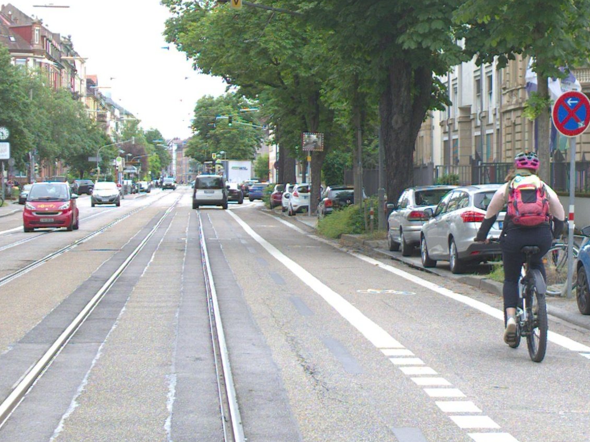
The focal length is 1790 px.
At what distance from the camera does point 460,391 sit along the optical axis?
12769 millimetres

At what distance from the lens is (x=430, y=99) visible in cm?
4477

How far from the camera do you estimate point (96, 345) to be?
52.6 ft

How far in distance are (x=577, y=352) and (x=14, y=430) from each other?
682 centimetres

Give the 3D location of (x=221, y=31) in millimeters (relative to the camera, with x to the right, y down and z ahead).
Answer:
(-3159, -8083, 76573)

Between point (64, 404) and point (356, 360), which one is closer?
point (64, 404)

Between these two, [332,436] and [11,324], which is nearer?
[332,436]

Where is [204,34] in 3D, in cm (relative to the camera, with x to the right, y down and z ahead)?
(-392, -806, 7734)

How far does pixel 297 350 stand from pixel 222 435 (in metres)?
5.17

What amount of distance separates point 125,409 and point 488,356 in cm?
457

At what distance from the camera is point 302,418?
11226mm

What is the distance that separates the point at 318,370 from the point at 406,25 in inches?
1148

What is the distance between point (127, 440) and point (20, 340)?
6512mm

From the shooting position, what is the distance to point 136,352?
609 inches

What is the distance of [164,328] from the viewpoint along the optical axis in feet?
58.6

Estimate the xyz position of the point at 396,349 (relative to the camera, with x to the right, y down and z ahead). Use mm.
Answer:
(901, 1122, 15777)

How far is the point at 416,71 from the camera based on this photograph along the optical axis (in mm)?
43822

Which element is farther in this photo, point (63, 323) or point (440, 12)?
point (440, 12)

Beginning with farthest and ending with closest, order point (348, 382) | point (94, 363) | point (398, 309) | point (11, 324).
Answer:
1. point (398, 309)
2. point (11, 324)
3. point (94, 363)
4. point (348, 382)

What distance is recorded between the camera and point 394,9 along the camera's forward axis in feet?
138

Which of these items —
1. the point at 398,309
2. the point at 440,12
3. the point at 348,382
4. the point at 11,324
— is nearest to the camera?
the point at 348,382

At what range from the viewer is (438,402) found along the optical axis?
12127mm

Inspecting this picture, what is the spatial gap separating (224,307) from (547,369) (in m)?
7.01
